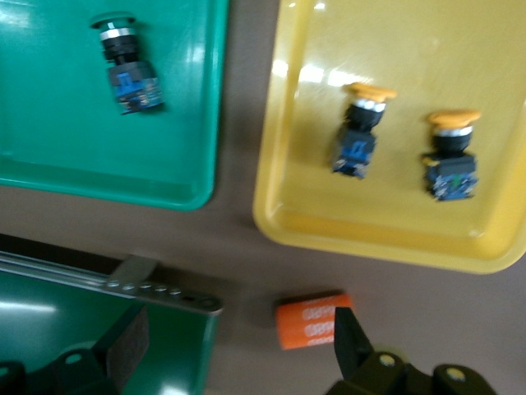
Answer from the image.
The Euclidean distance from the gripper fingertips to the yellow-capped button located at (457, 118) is 250 millimetres.
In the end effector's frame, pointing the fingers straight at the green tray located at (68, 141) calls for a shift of 189 millimetres left and 99 millimetres up.
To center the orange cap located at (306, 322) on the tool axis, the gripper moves 55 millimetres right and 90 millimetres down.
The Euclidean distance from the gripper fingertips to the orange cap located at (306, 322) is 191 millimetres.
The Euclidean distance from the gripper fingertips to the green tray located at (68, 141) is 275 millimetres.
